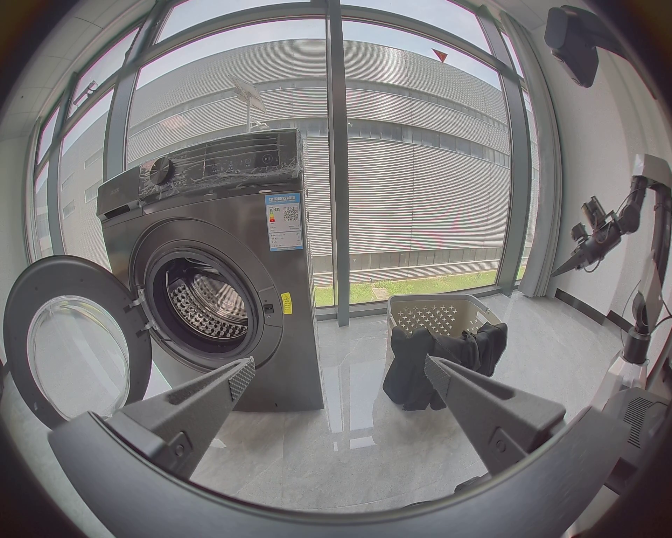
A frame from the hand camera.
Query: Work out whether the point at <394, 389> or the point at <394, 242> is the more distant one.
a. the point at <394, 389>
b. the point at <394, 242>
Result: b
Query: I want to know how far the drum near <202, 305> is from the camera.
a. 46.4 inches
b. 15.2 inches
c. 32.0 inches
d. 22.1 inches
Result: d
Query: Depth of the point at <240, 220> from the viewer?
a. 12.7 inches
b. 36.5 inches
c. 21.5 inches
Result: a
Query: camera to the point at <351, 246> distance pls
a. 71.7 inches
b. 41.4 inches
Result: b
